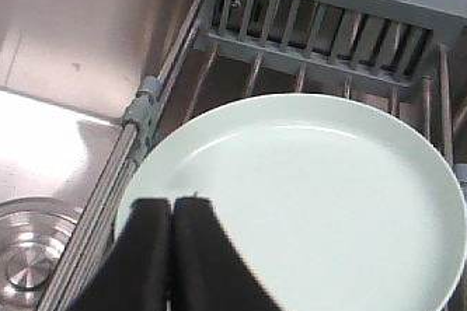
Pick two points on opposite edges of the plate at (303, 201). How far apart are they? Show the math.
True size ≈ 17.8 cm
Edges: (179, 127), (452, 291)
Size in the image = √((452 - 179)² + (291 - 127)²) = 318 px
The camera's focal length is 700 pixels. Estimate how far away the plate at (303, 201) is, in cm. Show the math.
Distance = focal length · true size / size in the image = 700 · 17.8 / 318 = 39.2 cm
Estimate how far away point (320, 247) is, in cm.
37.3
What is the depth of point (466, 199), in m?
0.358
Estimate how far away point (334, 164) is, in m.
0.410
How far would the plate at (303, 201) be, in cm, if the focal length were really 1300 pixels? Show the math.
Distance = focal length · true size / size in the image = 1300 · 17.8 / 318 = 72.8 cm
